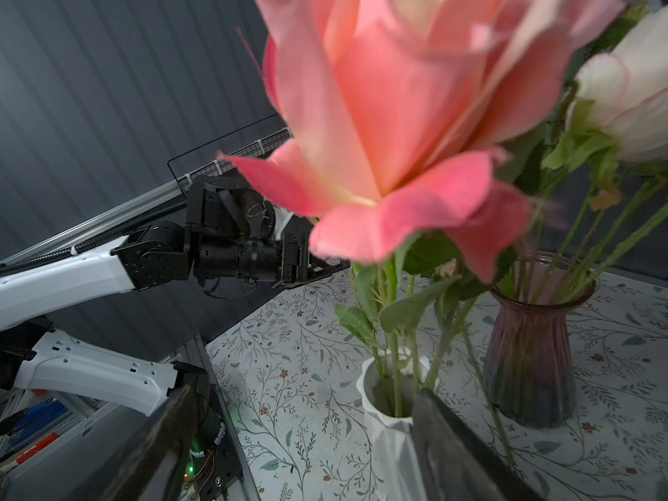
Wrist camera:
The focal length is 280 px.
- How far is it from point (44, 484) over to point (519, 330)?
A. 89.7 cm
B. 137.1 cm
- A
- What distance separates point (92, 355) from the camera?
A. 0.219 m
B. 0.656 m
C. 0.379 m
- C
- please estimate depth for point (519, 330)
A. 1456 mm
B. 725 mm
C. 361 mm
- C
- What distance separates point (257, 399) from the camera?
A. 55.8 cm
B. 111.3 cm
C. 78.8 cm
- A
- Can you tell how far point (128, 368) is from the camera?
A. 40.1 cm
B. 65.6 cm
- A
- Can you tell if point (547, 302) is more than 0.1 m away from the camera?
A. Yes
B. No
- A
